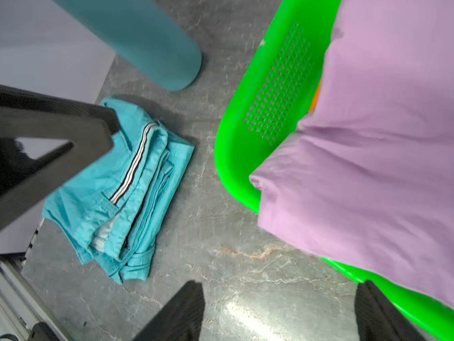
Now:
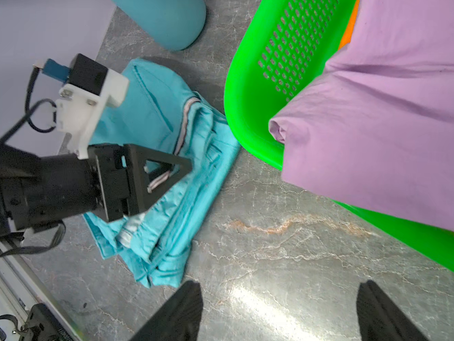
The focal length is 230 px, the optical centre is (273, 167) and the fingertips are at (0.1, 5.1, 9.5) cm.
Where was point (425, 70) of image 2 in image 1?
[371, 137]
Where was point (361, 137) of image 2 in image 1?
[316, 199]
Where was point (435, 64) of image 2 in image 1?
[378, 132]
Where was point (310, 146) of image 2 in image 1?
[277, 203]
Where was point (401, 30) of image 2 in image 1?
[353, 104]
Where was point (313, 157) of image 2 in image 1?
[280, 212]
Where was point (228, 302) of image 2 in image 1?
[217, 321]
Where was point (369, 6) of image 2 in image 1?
[329, 85]
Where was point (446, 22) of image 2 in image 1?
[386, 99]
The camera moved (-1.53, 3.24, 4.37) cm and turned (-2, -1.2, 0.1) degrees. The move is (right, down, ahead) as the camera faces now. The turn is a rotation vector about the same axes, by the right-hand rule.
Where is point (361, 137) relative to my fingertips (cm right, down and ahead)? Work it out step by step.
In image 1: (316, 199)
Lens distortion: small, but non-square pixels can throw off triangulation
Depth ≈ 14.2 cm
Right of the camera ≈ 5.4 cm
Down from the camera ≈ -1.7 cm
Offset = (right, down, depth) - fingertips = (5.4, -1.7, 14.2) - (0.1, 5.1, 9.5) = (5.3, -6.8, 4.7) cm
Between the fingers? no
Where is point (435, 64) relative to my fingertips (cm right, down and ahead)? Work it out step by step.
In image 1: (378, 132)
Lens distortion: small
Corrected for the turn = (378, 132) rotated by (2, 1.2, -0.1) degrees = (384, 123)
Disparity in y = 123 - 64 = 59 px
Pixels from centre = 123 - 167 = -44 px
Depth = (focal length · move down - pixels from centre · move ahead) / disparity = (230 · 3.24 - (-44) · 4.37) / 59 = (745.2 - (-192.28)) / 59 = 937.48 / 59 = 15.9 cm
Right of the camera ≈ 11.2 cm
Down from the camera ≈ -6.7 cm
Offset = (right, down, depth) - fingertips = (11.2, -6.7, 15.9) - (0.1, 5.1, 9.5) = (11.1, -11.8, 6.4) cm
Between the fingers? no
